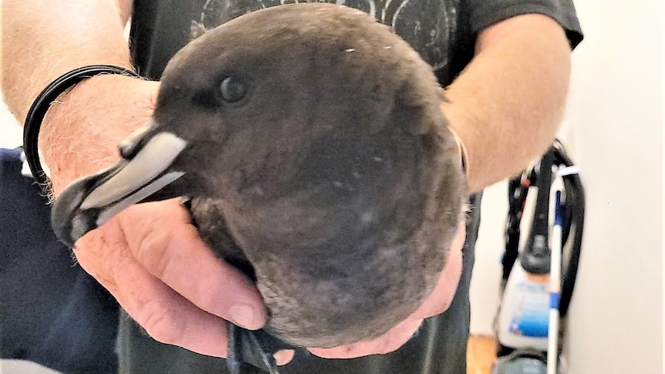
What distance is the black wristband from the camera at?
512 mm
